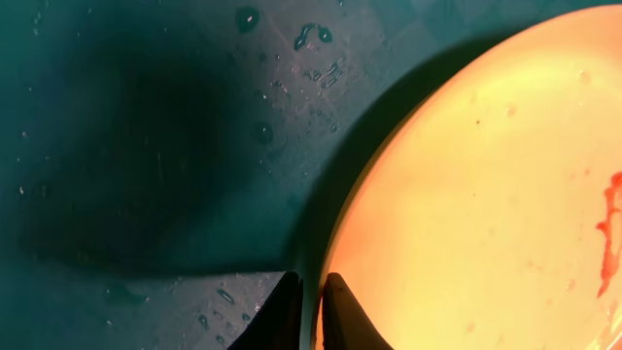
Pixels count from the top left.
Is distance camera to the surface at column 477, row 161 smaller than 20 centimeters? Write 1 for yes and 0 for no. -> 1
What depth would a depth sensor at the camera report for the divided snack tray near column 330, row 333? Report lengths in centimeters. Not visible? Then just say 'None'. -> None
